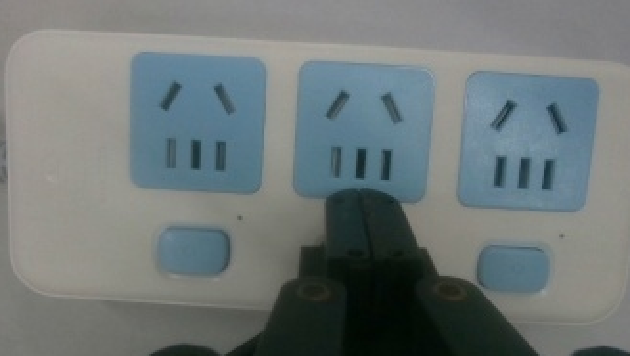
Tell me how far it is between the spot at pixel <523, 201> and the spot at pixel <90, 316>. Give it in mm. about 140mm
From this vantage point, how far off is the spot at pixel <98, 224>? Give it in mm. about 108mm
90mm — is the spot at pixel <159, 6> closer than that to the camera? no
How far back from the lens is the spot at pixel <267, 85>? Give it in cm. about 10.5cm
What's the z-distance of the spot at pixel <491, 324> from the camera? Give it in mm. about 62mm
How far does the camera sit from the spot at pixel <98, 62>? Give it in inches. about 4.2in
